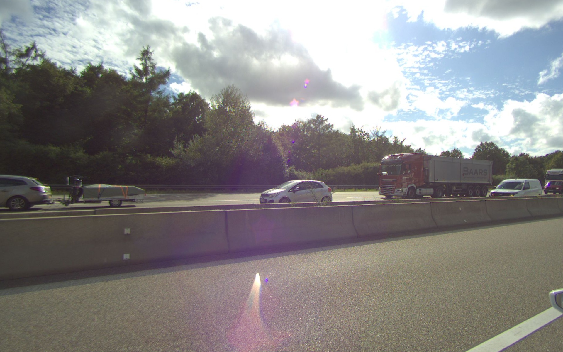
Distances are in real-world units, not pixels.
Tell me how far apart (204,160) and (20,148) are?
15927 mm

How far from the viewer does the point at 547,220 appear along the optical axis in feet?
36.4

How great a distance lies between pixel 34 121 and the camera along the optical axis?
33.7 meters

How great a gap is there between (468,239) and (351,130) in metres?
66.4

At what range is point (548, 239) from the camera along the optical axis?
7480 millimetres

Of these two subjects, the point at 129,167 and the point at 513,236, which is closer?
the point at 513,236

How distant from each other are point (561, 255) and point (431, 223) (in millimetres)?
3501

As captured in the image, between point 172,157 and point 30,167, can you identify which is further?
point 172,157

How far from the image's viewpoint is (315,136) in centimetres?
6212

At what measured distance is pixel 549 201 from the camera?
1463 cm

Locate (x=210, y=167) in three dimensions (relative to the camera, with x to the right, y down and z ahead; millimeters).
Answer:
(-8664, -1147, 34112)

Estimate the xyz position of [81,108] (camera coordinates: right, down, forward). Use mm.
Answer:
(-25731, -8462, 36704)

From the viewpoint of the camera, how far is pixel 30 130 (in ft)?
111

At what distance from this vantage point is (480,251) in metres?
6.07

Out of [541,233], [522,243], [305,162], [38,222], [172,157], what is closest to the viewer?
[38,222]

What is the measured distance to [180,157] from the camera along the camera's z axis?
33170mm

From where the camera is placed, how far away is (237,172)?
36.8 meters

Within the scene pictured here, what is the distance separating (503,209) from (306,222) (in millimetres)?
10019

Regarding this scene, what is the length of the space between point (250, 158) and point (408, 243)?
30.5 m

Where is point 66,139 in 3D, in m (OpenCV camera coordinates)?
(-27.02, -4.66, 35.96)

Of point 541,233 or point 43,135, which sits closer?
point 541,233

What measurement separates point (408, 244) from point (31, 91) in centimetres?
4285

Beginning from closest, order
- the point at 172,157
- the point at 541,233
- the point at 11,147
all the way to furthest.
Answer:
1. the point at 541,233
2. the point at 11,147
3. the point at 172,157
